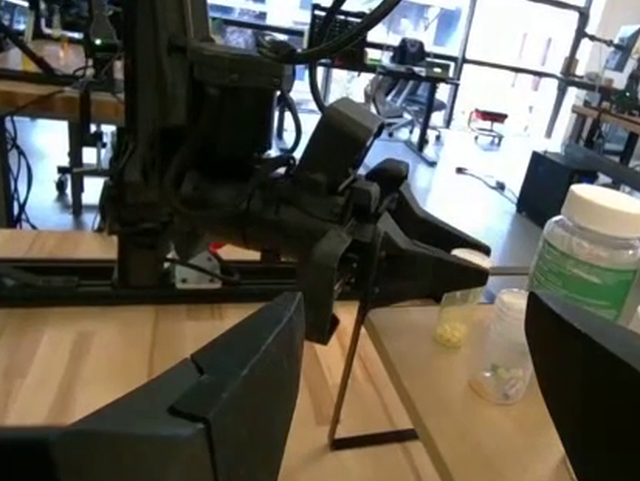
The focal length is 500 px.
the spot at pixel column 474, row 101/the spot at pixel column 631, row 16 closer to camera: the spot at pixel column 631, row 16
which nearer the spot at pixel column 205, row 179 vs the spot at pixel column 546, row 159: the spot at pixel column 205, row 179
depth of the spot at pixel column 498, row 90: 479 centimetres
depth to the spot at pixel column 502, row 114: 477 centimetres
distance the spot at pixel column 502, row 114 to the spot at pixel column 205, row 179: 497 centimetres
